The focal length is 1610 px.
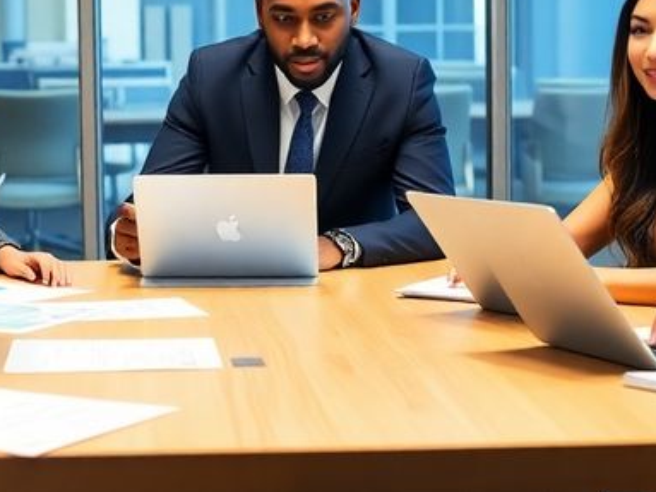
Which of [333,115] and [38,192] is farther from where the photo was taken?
[38,192]

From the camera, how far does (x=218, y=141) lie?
3.71 m

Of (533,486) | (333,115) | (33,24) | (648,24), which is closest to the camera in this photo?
(533,486)

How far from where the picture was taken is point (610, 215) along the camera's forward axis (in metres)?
2.95

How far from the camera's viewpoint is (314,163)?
3613 millimetres

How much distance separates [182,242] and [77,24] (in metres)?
2.91

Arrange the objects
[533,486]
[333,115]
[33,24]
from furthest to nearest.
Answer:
1. [33,24]
2. [333,115]
3. [533,486]

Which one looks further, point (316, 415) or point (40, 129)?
point (40, 129)

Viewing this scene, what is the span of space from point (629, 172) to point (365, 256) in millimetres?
532

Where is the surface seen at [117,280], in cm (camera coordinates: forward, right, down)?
(296, -39, 6)

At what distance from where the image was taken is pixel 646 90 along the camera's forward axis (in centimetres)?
287

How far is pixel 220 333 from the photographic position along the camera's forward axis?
7.37 feet

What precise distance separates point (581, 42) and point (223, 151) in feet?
8.25

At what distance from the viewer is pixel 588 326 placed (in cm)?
194

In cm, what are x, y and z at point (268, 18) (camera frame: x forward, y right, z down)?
(367, -14, -52)

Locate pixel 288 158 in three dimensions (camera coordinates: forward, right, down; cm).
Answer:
(363, -9, -20)

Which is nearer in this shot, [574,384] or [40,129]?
[574,384]

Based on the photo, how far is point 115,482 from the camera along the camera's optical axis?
1455 millimetres

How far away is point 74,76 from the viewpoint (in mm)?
5662

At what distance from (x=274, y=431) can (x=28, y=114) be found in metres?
4.30

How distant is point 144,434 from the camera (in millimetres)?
1540

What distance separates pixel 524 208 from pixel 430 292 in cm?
76

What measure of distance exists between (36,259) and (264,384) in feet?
4.06
